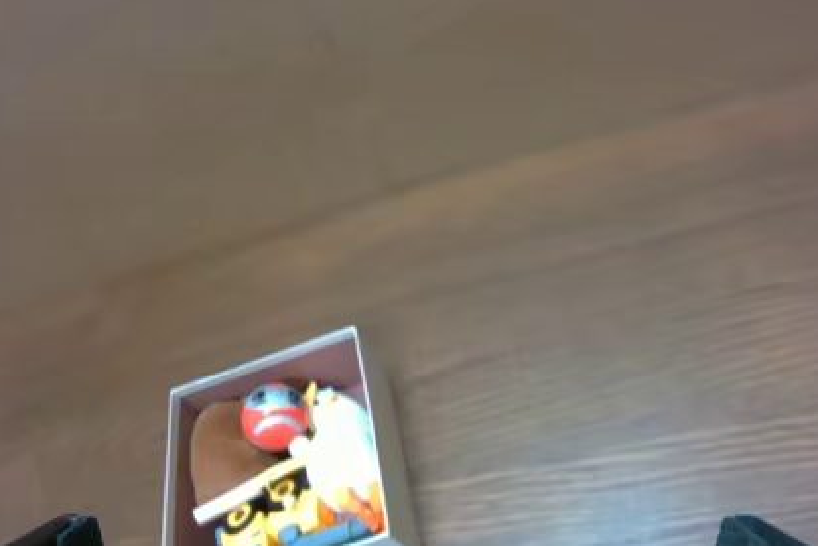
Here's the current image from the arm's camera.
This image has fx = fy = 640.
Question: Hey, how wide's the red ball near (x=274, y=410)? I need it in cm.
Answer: about 5.7 cm

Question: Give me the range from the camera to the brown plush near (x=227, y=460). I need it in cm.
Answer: about 55.9 cm

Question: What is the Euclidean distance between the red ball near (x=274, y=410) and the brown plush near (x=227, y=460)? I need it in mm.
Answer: about 61 mm

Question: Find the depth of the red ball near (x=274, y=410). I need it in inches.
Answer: about 21.8 in

